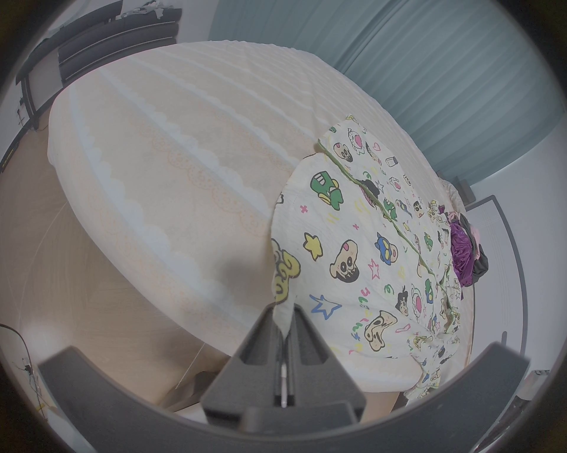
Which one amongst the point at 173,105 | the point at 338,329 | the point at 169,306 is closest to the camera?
the point at 169,306

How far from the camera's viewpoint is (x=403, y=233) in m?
0.217

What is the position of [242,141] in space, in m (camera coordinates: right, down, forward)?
(-0.043, -0.092, 0.149)

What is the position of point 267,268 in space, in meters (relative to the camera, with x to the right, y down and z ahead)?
(-0.012, 0.031, 0.113)

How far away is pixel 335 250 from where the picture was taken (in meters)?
0.136

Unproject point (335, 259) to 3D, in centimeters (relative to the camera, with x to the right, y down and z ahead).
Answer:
(4.8, 3.0, 13.3)

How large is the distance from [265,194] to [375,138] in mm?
347

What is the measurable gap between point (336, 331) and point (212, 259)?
0.370 feet

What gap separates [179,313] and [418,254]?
1.160 feet

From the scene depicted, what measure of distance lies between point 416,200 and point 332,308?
14.99 inches

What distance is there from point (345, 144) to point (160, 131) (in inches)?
10.50

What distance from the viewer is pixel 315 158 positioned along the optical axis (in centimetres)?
17.6

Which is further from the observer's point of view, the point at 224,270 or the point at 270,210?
the point at 270,210

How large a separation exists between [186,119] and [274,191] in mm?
130

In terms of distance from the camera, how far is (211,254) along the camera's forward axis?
0.102 meters

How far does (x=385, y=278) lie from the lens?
0.160 metres

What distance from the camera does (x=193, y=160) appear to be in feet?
0.388

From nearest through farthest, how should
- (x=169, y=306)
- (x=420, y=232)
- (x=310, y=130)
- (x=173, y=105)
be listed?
(x=169, y=306) < (x=173, y=105) < (x=310, y=130) < (x=420, y=232)

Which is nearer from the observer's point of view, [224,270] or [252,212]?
[224,270]

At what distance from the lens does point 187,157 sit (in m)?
0.117

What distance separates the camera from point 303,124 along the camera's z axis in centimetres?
21.5

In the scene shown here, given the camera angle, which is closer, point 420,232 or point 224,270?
point 224,270

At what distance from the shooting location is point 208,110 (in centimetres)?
14.7
